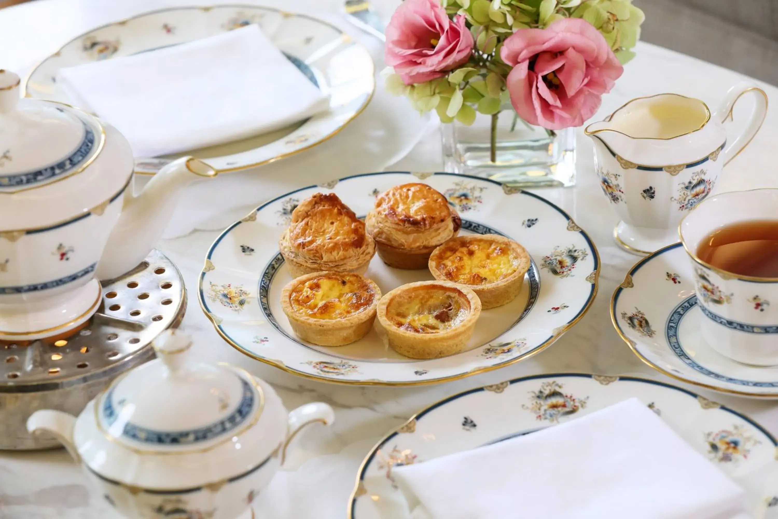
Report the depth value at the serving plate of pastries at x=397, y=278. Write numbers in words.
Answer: Ninety centimetres.
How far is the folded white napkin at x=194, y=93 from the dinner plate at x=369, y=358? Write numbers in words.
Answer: Thirty-six centimetres.
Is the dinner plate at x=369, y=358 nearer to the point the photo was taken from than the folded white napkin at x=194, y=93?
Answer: Yes.
